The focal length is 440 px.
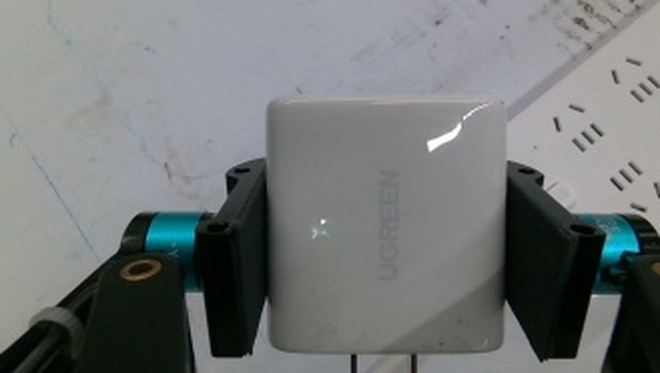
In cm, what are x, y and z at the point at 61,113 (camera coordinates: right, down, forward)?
(-15.6, -4.3, 25.6)

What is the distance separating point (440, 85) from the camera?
25.1 cm

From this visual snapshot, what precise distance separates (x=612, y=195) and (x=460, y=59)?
111mm

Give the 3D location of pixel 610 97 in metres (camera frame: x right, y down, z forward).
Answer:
(0.142, -0.045, 0.215)

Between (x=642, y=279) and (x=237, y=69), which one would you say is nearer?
(x=642, y=279)

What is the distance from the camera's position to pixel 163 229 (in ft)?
0.28

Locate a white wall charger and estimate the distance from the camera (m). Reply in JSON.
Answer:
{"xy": [382, 237], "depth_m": 0.085}

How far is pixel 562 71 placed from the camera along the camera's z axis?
9.85 inches

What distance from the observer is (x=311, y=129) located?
0.08 m

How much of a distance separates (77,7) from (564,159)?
0.30 metres

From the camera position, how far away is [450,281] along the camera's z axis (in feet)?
0.28

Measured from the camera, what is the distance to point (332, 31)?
263 millimetres

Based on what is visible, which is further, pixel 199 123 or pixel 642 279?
pixel 199 123

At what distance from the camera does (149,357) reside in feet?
0.18

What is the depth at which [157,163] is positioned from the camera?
246mm

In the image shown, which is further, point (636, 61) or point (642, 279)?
point (636, 61)

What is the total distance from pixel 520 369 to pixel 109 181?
23.8 cm
